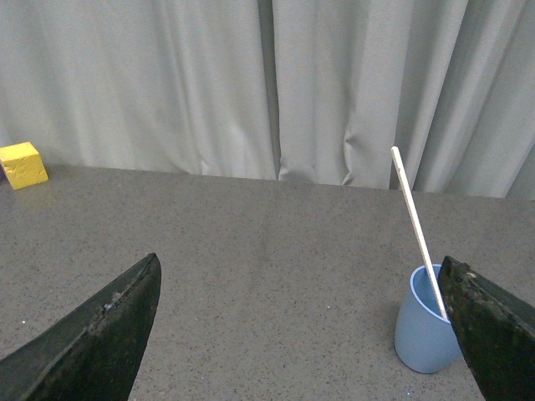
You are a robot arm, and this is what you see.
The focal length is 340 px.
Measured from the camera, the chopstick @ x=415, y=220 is 32.1 centimeters away.
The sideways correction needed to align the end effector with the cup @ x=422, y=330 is 14.2 centimeters right.
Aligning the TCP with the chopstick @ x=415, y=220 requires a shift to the right.
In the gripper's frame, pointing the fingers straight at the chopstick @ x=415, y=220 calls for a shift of 13.3 centimeters right and 10.7 centimeters down.
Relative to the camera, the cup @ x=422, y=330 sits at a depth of 32.4 centimeters.
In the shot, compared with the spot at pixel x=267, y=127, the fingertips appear lower.
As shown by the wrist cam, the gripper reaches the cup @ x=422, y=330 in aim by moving down.
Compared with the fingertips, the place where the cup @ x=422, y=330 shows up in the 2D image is lower.
